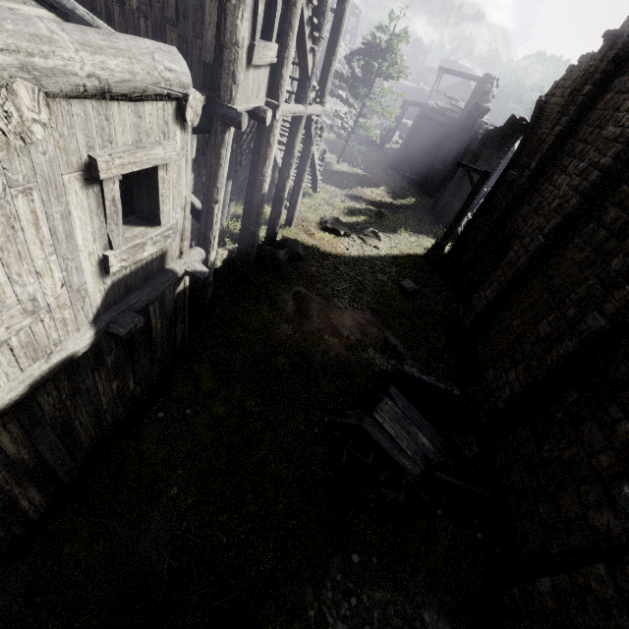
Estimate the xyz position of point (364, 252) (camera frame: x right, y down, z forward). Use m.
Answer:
(2.39, -3.00, 15.12)

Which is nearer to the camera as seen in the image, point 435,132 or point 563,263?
point 563,263

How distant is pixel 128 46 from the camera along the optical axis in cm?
308

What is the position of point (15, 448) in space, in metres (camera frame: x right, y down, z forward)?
(-3.39, 1.52, 3.57)

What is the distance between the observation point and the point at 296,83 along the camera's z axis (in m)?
13.5

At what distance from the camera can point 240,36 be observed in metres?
5.25

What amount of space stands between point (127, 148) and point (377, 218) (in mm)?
16743

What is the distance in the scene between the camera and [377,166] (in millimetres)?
27688

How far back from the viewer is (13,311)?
2.89 m

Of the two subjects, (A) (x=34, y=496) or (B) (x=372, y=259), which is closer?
(A) (x=34, y=496)

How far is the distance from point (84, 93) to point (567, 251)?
1090 centimetres

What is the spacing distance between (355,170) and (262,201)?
58.7ft

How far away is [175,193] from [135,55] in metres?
1.71

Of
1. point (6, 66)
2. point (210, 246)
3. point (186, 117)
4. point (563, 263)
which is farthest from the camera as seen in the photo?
point (563, 263)

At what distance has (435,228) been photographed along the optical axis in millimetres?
20062

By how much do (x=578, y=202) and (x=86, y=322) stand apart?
11729mm

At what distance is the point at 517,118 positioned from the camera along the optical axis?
16328mm

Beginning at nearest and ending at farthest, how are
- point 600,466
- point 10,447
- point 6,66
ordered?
1. point 6,66
2. point 10,447
3. point 600,466

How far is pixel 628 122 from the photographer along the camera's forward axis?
26.5 feet

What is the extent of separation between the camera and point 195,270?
223 inches

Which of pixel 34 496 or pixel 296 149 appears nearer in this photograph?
pixel 34 496

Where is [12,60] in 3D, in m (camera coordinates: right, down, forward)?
(-2.08, -1.75, 2.16)

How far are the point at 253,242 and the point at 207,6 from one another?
5.27 metres
